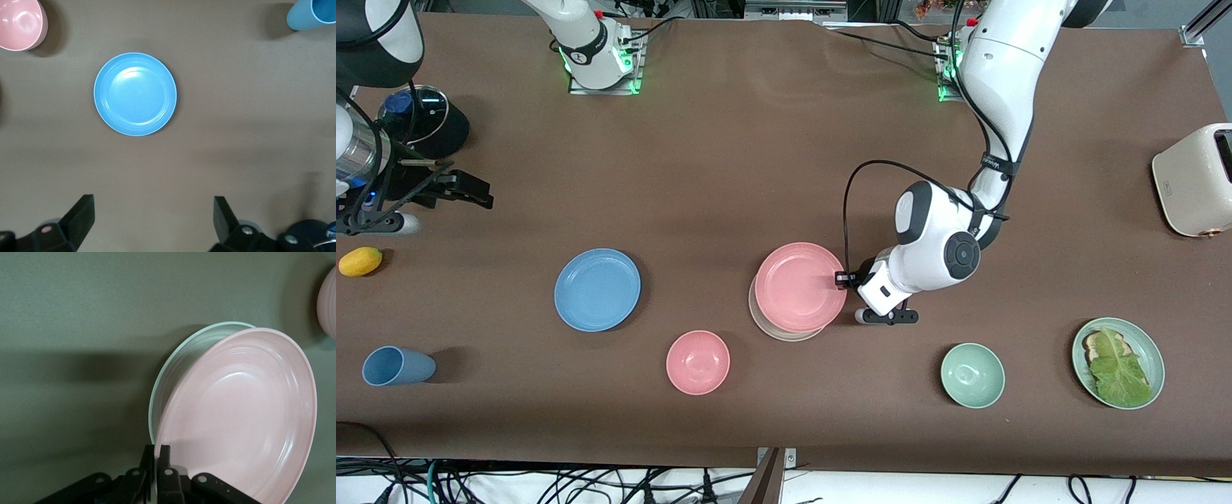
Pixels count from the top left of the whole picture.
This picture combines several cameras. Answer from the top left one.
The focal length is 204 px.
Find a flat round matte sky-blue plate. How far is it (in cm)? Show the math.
Pixel: (136, 94)
Edge pixels: (93, 94), (177, 94)
Span in the image = 177 - 93 = 84 px
True span: about 20.1 cm
Depth = focal length * true span / span in the image = 204 * 20.1 / 84 = 48.8 cm
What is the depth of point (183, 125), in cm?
52.3
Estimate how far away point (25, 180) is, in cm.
56.8
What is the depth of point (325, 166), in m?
0.54
